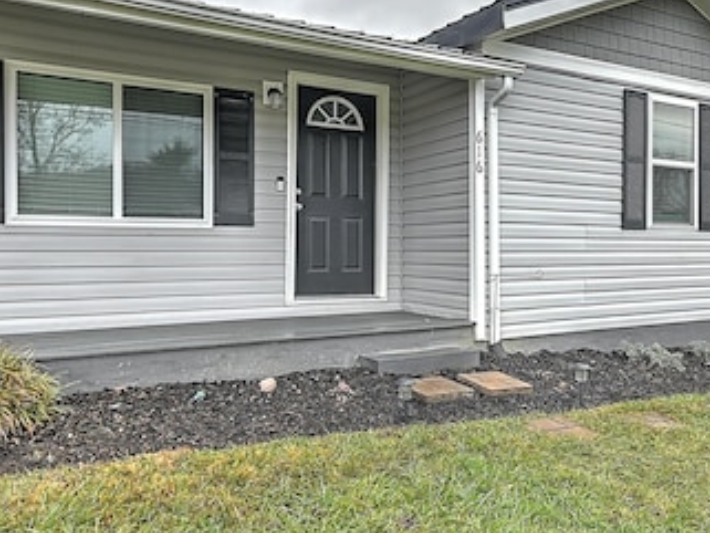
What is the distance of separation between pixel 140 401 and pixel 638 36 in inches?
218

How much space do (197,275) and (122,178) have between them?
0.93 m

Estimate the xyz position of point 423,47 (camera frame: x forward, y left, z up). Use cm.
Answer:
(482, -52, 164)

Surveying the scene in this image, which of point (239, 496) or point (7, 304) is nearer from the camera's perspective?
point (239, 496)

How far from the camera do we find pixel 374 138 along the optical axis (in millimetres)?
5989

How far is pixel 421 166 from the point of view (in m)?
5.84

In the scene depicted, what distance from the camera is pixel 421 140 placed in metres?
5.84

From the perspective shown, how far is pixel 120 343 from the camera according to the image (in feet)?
14.1

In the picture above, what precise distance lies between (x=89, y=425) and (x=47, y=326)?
148cm

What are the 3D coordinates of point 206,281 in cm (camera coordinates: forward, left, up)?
(532, 118, -12)

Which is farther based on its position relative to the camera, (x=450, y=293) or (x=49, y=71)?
(x=450, y=293)

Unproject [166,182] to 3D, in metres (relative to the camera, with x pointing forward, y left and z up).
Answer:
(5.15, 1.45, 0.66)

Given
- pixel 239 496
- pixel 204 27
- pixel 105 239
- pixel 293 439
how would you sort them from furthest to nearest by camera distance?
pixel 105 239
pixel 204 27
pixel 293 439
pixel 239 496

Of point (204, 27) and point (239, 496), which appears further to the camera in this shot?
point (204, 27)

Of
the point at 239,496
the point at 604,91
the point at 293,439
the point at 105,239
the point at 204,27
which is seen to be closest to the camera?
the point at 239,496

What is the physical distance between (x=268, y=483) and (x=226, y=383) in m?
1.72

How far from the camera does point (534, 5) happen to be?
17.2 ft

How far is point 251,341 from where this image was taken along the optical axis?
4.51 metres

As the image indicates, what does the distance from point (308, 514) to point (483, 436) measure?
1.31 m

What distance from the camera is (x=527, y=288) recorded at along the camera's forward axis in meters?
5.72

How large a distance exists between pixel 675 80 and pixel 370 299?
3.83 metres

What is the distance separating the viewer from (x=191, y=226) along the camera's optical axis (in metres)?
5.21

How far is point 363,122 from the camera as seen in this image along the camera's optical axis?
596cm
